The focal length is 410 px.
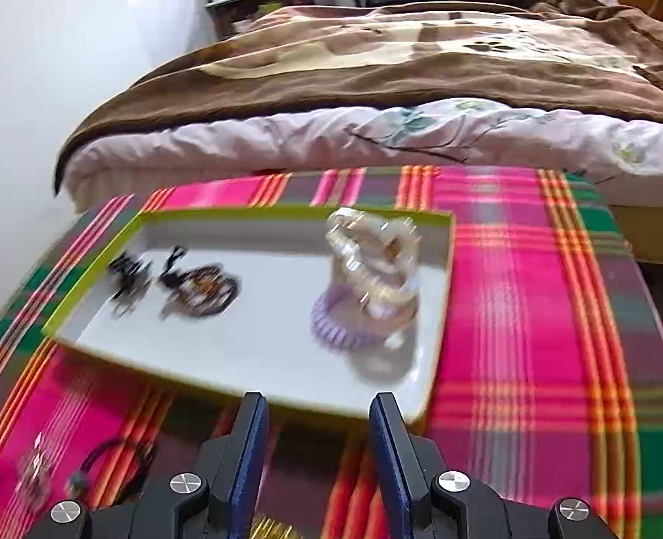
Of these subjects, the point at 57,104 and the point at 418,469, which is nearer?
the point at 418,469

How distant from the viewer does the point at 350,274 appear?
0.716 ft

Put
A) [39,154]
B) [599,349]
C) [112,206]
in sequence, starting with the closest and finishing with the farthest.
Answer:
[599,349] < [112,206] < [39,154]

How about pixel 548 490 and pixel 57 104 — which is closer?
pixel 548 490

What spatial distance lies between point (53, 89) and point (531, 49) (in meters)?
1.701

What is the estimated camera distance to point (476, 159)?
566 mm

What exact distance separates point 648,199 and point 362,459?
639 millimetres

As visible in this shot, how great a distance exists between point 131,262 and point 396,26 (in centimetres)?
114.8

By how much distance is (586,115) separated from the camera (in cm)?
55.7

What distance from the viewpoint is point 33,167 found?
3.984ft

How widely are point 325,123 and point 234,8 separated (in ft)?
7.517

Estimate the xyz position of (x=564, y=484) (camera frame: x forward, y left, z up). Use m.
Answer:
(0.152, -0.115, -0.100)

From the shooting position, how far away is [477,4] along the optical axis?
147.5 cm

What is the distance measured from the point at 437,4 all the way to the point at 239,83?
48.05 inches

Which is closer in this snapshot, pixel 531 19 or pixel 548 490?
pixel 548 490

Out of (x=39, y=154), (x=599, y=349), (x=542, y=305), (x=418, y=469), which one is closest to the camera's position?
(x=418, y=469)

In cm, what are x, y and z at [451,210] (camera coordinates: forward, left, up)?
(31.9, -9.8, 4.9)

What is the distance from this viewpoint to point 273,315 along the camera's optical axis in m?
0.264

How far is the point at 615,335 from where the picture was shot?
205 mm

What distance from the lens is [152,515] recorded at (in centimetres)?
6.0

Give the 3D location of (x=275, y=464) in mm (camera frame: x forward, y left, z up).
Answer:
(189, 28, -100)

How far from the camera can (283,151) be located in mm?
654

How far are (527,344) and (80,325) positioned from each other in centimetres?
33.1
